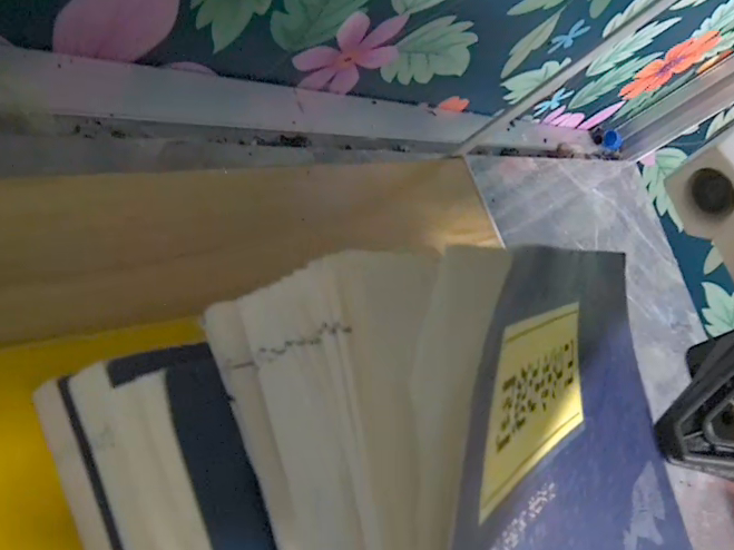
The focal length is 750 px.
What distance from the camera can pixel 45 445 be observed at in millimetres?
133

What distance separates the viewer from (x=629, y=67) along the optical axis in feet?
1.944

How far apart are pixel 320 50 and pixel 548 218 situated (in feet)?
0.688

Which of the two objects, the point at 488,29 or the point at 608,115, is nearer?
the point at 488,29

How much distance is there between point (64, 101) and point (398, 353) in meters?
0.197

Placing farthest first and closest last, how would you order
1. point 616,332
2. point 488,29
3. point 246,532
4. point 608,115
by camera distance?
point 608,115 > point 488,29 > point 616,332 > point 246,532

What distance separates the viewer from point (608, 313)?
23.1cm

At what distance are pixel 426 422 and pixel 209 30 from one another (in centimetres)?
23.0

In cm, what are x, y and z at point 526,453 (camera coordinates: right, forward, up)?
(3.2, 14.6, -3.4)

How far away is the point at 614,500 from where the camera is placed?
0.671 feet

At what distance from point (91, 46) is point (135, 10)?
2.0cm

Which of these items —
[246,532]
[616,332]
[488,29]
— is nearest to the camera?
[246,532]

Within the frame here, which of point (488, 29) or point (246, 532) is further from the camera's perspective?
point (488, 29)

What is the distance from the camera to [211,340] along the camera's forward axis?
12.2 cm

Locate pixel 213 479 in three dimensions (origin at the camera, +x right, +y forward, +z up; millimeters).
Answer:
(-23, 114, -30)

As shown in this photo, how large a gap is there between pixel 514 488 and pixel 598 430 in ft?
0.261

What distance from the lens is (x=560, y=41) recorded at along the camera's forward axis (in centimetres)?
47.9

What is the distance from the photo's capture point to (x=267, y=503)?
0.379 ft

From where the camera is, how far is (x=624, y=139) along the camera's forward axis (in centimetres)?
75.3

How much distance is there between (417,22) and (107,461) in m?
0.295

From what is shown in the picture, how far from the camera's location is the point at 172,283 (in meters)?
0.193

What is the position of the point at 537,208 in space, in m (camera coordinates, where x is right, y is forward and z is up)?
(0.112, 0.491, 0.037)

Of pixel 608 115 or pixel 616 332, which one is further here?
pixel 608 115
